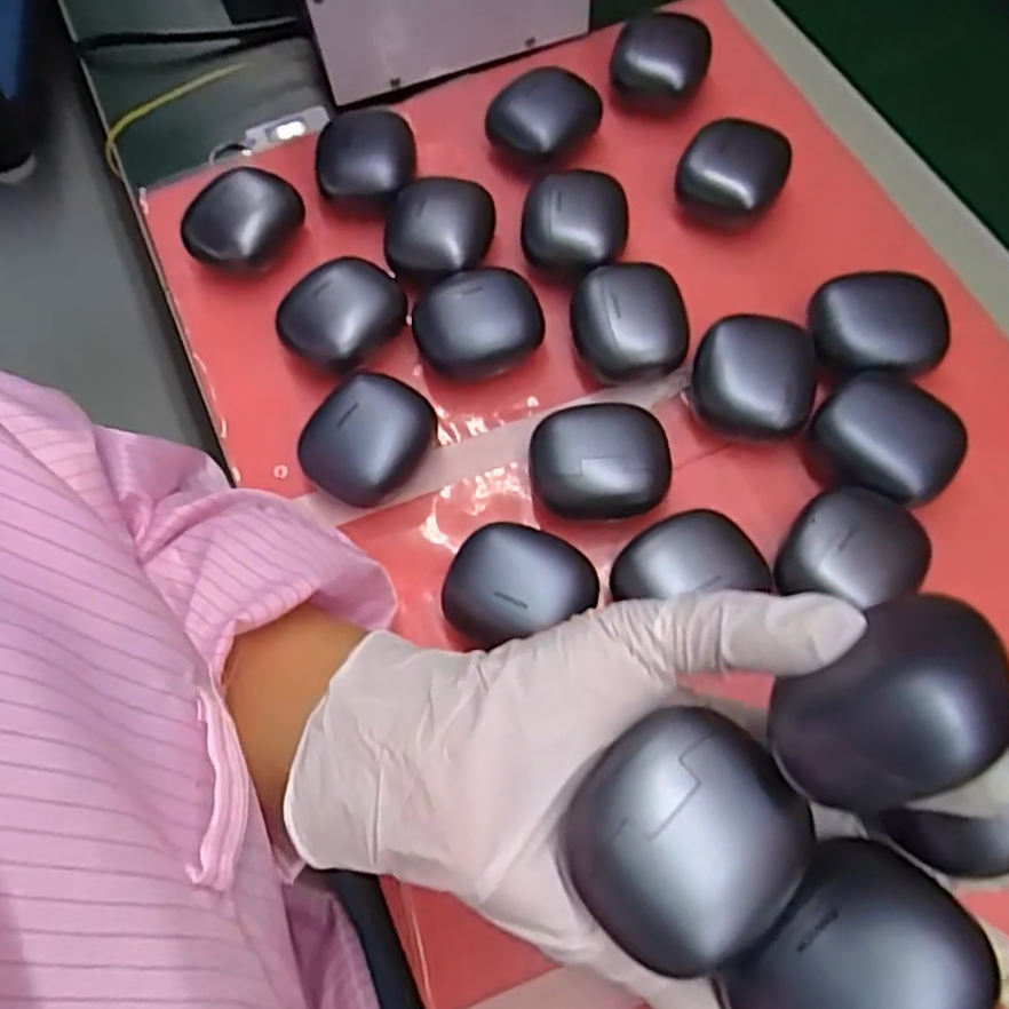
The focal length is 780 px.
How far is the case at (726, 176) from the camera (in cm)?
38.1
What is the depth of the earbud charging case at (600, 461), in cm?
32.6
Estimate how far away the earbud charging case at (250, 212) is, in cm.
39.1
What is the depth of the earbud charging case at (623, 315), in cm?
35.4
